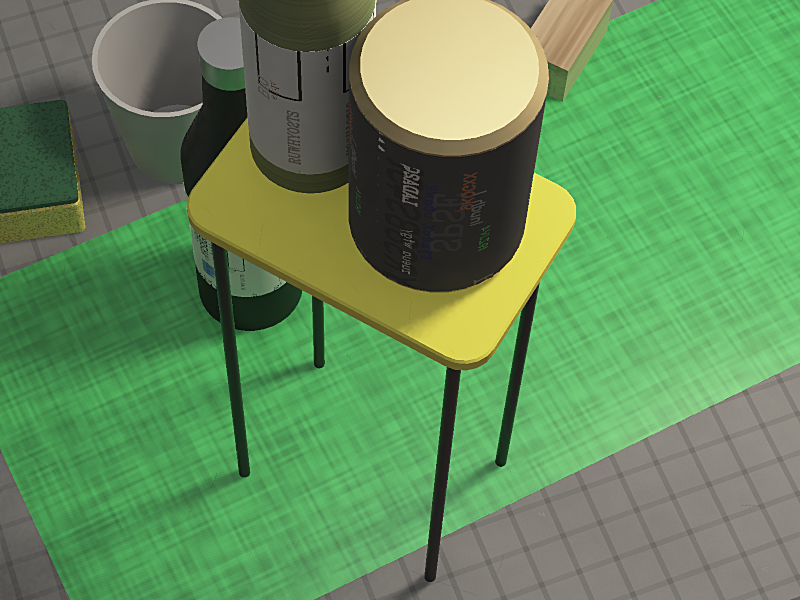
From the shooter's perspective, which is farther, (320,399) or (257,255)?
(320,399)

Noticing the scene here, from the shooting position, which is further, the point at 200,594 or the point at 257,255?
the point at 200,594

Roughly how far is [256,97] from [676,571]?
1.305 ft

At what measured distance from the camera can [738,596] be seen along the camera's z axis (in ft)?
3.285

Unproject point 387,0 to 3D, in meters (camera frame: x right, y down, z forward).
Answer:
(-0.008, -0.188, 1.186)

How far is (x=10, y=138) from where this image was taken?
1083 mm

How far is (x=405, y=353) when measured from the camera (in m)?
1.066

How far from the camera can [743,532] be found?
101.9 cm

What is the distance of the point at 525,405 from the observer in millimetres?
1052

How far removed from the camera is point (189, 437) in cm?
103.7

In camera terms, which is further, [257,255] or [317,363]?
[317,363]

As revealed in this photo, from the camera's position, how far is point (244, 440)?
0.986 meters

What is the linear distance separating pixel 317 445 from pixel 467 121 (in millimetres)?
389

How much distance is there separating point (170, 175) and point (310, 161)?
0.345 m

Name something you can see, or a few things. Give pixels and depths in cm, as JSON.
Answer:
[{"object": "cup", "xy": [153, 79], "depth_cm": 111.6}]

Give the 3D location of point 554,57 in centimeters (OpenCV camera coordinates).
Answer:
(9.2, -14.5, 112.8)

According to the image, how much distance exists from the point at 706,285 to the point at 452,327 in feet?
1.186

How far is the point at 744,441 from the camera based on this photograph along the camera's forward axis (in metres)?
1.045
